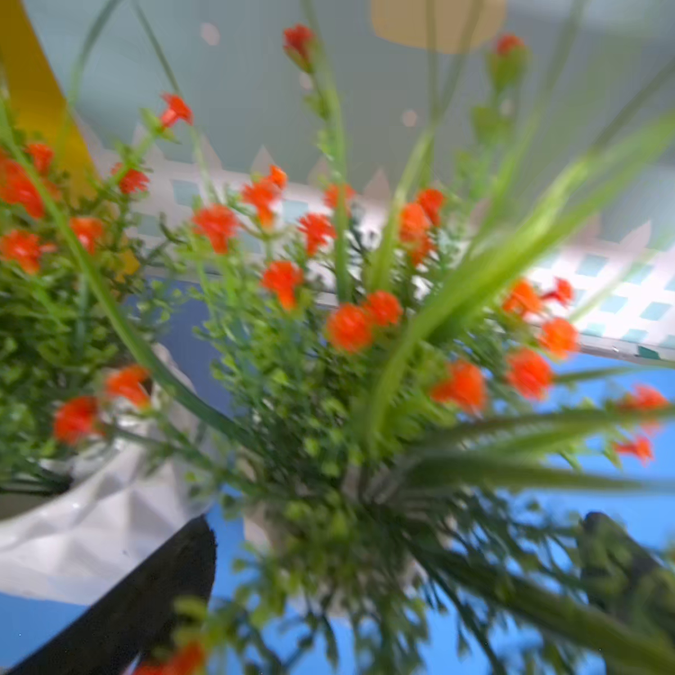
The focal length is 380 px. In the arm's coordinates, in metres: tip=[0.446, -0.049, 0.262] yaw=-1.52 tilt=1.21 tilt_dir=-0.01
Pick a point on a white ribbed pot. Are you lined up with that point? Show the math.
White ribbed pot: pixel (57, 552)
Spot straight below the gripper: (355, 608)
Offset right in the image ~ -0.100 m
Offset up in the image ~ 0.004 m
Image right, in the arm's axes = (cos(yaw), sin(yaw)) = (cos(-1.52), sin(-1.52)) = (0.051, -0.999)
Image up, in the arm's axes = (-sin(yaw), cos(yaw)) = (0.999, 0.051)
Move = offset right * image right + offset up * image up = -0.100 * (0.051, -0.999) + 0.004 * (0.999, 0.051) = (-0.001, 0.100) m
New position = tip + move = (0.446, -0.049) + (-0.001, 0.100) = (0.445, 0.051) m
Distance to move = sqrt((-0.001)**2 + 0.100**2) = 0.100 m
Lined up (within 0.02 m)? 0.100 >= 0.02, so no
